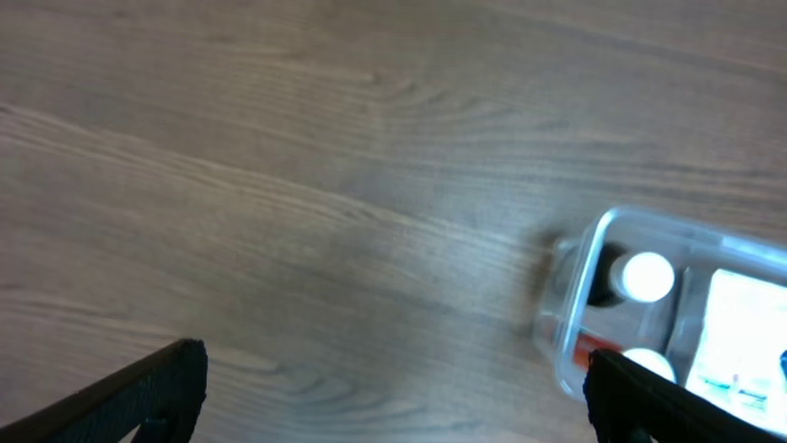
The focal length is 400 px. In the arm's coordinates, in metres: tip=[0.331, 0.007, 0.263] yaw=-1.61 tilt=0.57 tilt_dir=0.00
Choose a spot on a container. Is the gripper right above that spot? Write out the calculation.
Container: pixel (715, 257)
Where the gripper would land: (400, 293)
Gap right in the image ≈ 0.280 m
Gap up in the image ≈ 0.034 m
Image right, in the arm's axes = (cos(yaw), sin(yaw)) = (cos(-1.61), sin(-1.61)) = (-0.039, -0.999)
Image up, in the arm's axes = (-sin(yaw), cos(yaw)) = (0.999, -0.039)
Move = gap right × image right + gap up × image up = 0.280 × (-0.039, -0.999) + 0.034 × (0.999, -0.039) = (0.023, -0.281) m
Goal = tip + move = (0.331, 0.007) + (0.023, -0.281) = (0.354, -0.274) m
Distance to move = √(0.023² + (-0.281)²) = 0.282 m
Lined up (within 0.02 m)? 0.282 ≥ 0.02, so no
